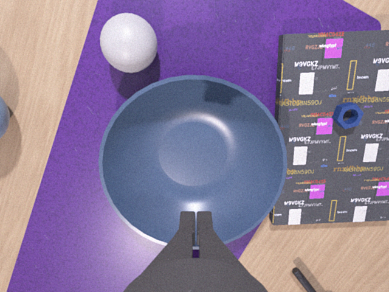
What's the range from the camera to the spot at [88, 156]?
Depth: 0.259 m.
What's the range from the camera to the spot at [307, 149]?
Depth: 0.245 m.
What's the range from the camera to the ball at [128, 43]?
Depth: 0.188 m.
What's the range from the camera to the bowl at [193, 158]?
Depth: 0.257 m.
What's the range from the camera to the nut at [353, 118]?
Depth: 0.232 m.
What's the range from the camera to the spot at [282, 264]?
Depth: 0.304 m.
